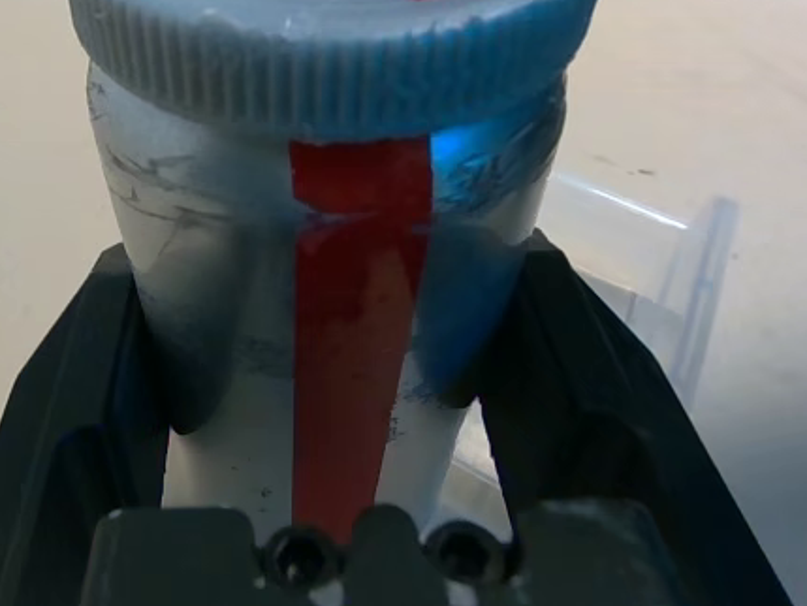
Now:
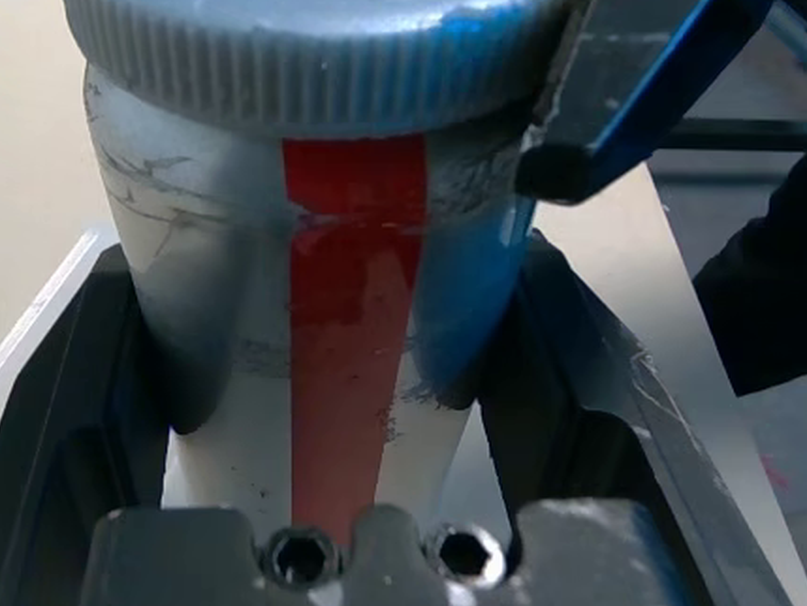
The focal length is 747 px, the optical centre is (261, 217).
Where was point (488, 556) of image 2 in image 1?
on the gripper
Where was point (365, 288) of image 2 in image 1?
on the gripper
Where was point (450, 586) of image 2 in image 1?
on the gripper
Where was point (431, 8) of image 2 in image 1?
moved
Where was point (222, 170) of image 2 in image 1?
moved
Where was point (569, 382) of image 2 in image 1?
on the gripper
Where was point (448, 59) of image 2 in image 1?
on the gripper
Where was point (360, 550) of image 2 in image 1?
on the gripper
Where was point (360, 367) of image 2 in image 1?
on the gripper
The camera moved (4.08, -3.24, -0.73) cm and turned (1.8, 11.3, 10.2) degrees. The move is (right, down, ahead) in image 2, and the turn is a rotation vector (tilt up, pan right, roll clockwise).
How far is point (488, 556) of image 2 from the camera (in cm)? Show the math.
Same point in image 1: it moves with the camera, so can't triangulate
Depth by eye ≈ 6.9 cm
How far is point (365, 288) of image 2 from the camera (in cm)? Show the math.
Same point in image 1: it moves with the camera, so can't triangulate
Depth by eye ≈ 8.2 cm
